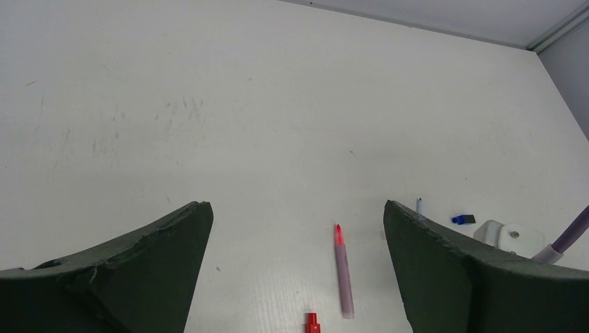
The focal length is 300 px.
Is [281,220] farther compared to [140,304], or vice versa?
[281,220]

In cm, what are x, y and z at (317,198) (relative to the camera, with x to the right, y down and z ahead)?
(2.5, 3.7, 38.5)

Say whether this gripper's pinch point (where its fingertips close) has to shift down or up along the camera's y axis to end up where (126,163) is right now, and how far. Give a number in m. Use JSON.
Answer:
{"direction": "up", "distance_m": 0.024}

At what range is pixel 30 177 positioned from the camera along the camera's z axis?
29.2 centimetres

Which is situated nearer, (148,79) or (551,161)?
(148,79)

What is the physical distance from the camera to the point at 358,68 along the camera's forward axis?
0.511 metres

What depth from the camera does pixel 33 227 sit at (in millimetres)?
277

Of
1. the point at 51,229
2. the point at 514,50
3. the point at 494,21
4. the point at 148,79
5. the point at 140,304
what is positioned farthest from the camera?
the point at 514,50

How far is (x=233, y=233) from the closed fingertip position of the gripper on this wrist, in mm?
204

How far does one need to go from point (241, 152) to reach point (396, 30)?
0.425 m

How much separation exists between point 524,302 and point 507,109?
685 millimetres

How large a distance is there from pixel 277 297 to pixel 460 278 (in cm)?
27.3

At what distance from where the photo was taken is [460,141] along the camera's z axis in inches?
20.44

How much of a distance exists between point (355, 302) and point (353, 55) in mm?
392

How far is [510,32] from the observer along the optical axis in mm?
691

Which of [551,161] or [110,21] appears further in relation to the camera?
[551,161]

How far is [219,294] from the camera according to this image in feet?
0.997

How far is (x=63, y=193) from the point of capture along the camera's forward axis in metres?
0.295

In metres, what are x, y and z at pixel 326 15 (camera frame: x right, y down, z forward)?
(0.051, -0.276, 0.540)

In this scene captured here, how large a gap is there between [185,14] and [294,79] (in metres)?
0.185

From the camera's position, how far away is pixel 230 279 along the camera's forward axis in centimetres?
31.3

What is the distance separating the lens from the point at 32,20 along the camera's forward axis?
0.359 meters

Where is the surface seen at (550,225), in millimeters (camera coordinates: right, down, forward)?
(430, 96, 508)

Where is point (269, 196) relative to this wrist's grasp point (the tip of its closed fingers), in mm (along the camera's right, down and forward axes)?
(-33, 15, 215)

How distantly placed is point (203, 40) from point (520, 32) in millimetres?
724

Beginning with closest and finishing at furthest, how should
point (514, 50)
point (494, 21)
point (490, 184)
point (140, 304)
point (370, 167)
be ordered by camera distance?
1. point (140, 304)
2. point (370, 167)
3. point (490, 184)
4. point (494, 21)
5. point (514, 50)

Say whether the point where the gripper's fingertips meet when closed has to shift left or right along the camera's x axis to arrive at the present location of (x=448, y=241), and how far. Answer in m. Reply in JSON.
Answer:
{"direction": "right", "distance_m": 0.048}
